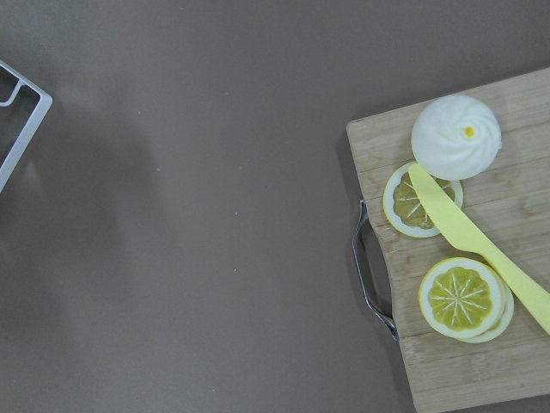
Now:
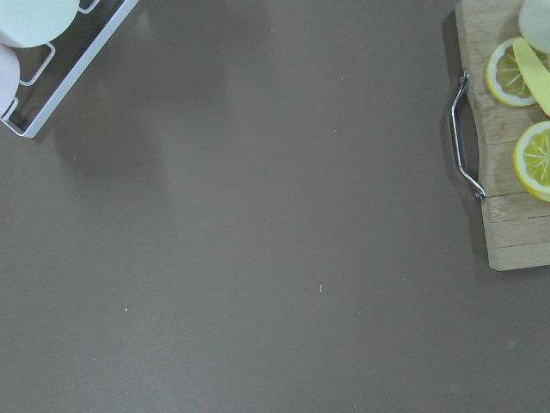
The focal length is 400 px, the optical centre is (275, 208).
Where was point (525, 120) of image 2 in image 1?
[432, 250]
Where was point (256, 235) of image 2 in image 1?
[167, 383]
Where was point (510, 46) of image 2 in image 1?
[405, 173]
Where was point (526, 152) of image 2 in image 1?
[431, 295]
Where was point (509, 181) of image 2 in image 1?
[421, 319]
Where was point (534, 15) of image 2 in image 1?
[422, 145]
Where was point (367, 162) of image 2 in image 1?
[271, 301]
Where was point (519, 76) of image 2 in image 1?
[419, 205]
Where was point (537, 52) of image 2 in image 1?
[436, 178]
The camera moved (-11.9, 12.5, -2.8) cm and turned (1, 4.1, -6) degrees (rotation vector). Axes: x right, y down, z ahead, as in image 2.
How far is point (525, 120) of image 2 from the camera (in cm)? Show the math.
In image 1: (432, 250)
Lens distortion: small
Corrected for the turn = (432, 250) rotated by (-1, -4.1, 6) degrees = (395, 270)
Shift in y = 270 - 120 = 150 px
Pixels from centre = 270 - 208 = 62 px
Depth = (focal length * move down - pixels from centre * move ahead) / shift = (400 * 12.5 - 62 * (-2.8)) / 150 = (5000 - (-173.6)) / 150 = 5173.6 / 150 = 34.5 cm
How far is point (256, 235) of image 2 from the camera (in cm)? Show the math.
In image 1: (167, 383)
Lens distortion: small
Corrected for the turn = (167, 383) rotated by (-1, -4.1, 6) degrees = (116, 382)
Shift in y = 382 - 235 = 147 px
Pixels from centre = 382 - 208 = 174 px
Depth = (focal length * move down - pixels from centre * move ahead) / shift = (400 * 12.5 - 174 * (-2.8)) / 147 = (5000 - (-487.2)) / 147 = 5487.2 / 147 = 37.3 cm
